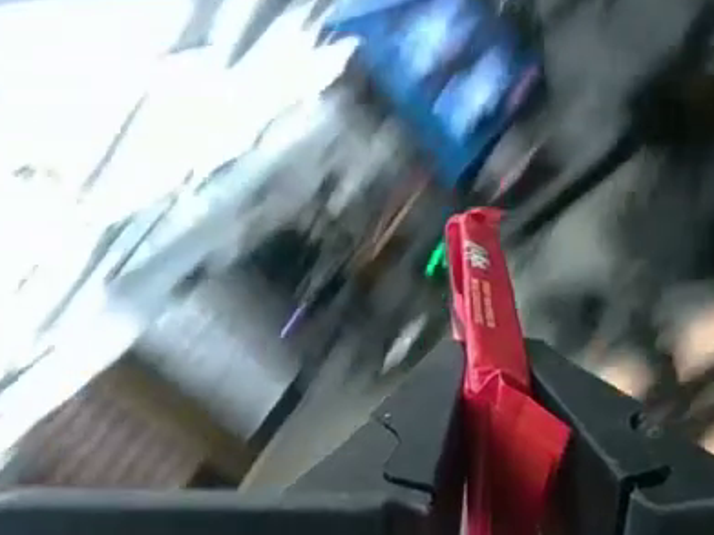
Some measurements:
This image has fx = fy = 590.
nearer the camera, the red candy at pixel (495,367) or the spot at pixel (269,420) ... red candy at pixel (495,367)
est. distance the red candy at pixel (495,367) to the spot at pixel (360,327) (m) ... 5.02
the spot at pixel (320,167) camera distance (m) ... 4.83
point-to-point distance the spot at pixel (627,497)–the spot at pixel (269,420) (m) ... 5.51
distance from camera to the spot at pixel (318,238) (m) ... 4.96
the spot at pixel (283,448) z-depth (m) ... 5.29
